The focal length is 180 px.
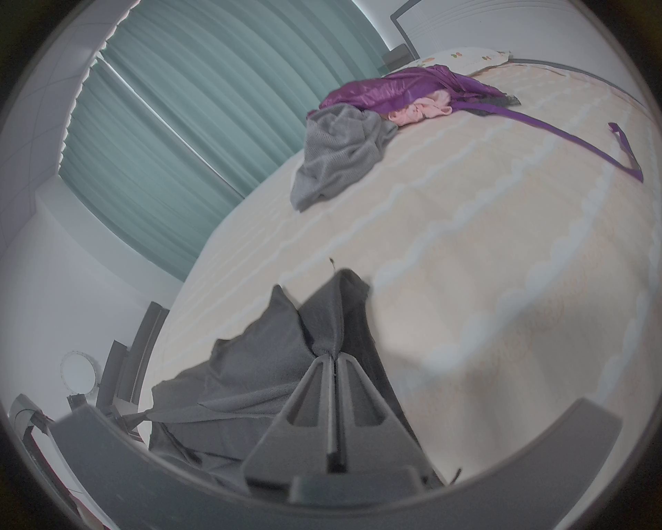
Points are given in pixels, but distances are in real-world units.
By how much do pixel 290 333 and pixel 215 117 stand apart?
1681 millimetres

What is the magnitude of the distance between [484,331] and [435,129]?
31.8 cm

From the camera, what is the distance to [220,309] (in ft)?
0.989

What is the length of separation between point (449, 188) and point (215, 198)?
1.828 metres

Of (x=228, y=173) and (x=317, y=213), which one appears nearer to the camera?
(x=317, y=213)

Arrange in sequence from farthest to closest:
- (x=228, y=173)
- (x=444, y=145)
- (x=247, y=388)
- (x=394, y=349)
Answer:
(x=228, y=173) > (x=444, y=145) > (x=247, y=388) > (x=394, y=349)

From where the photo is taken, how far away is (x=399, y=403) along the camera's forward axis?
0.277 feet

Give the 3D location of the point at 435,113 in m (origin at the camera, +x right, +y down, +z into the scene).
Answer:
(0.199, -0.286, 0.243)

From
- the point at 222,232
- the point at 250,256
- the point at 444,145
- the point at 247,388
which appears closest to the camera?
the point at 247,388

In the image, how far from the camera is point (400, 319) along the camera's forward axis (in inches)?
4.54

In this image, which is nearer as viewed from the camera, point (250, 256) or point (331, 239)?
point (331, 239)

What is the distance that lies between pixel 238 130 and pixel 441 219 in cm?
159.5

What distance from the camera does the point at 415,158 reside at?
21.4 centimetres

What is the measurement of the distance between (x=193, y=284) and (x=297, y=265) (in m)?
0.664

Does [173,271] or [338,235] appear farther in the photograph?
[173,271]

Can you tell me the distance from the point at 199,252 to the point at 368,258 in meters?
2.306

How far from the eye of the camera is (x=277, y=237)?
1.059ft

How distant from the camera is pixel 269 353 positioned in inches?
5.54

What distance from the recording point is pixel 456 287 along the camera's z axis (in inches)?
4.01

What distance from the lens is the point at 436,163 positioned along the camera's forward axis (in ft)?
0.600

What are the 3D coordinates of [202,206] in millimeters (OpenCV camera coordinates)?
(-1240, -570, 1458)

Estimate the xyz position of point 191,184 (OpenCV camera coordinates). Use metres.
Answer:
(-1.275, -0.737, 1.302)

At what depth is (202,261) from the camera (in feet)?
2.599
